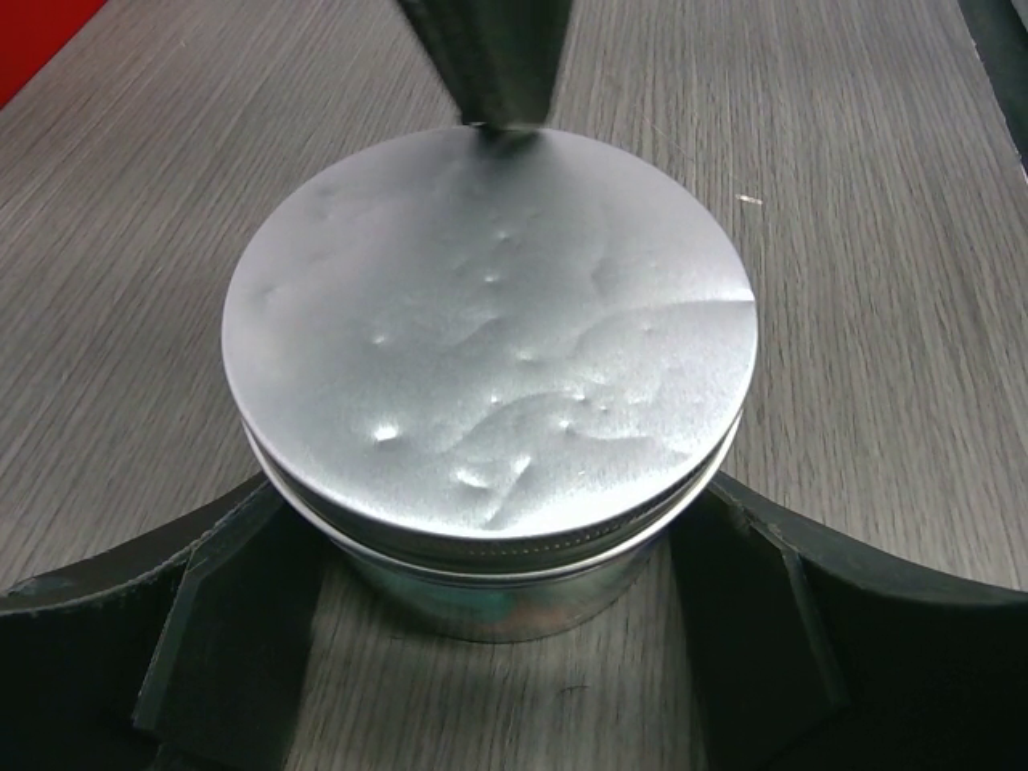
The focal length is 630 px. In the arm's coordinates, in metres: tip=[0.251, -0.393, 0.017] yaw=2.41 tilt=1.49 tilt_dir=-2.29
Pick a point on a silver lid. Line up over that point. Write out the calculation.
Silver lid: at (490, 338)
Where the gripper would land: (501, 466)
Offset right in the image ≈ 0.002 m
Offset up in the image ≈ -0.013 m (measured parallel to the ground, though from here the point appears above the landing spot)
Image right, in the arm's axes = (cos(yaw), sin(yaw)) = (cos(2.41), sin(2.41)) = (-0.744, 0.668)
Image up, in the arm's axes = (-sin(yaw), cos(yaw)) = (-0.668, -0.744)
Move = offset right × image right + offset up × image up = 0.002 × (-0.744, 0.668) + (-0.013) × (-0.668, -0.744) = (0.007, 0.011) m
Target = tip + move = (0.251, -0.393) + (0.007, 0.011) = (0.258, -0.382) m
Distance to move = √(0.007² + 0.011²) = 0.013 m
Lined up before the move (within 0.02 m)? 0.013 < 0.02, so yes
